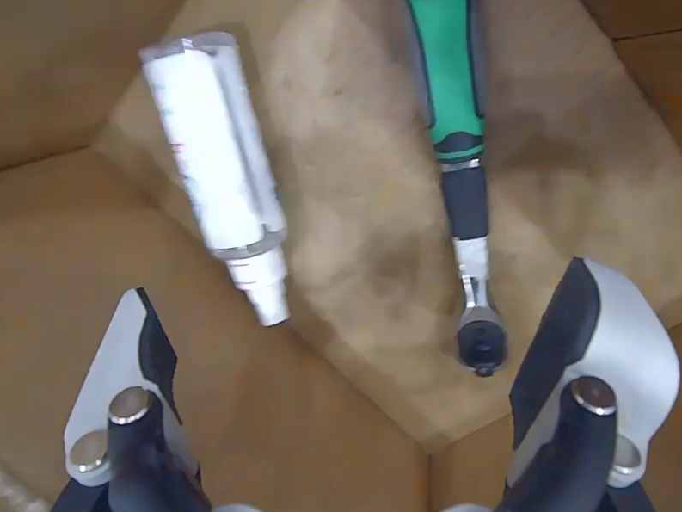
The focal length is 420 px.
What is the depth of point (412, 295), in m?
0.238
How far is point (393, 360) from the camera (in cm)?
25.8
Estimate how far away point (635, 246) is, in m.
0.207
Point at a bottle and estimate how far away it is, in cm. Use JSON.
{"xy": [195, 77], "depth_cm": 17.0}
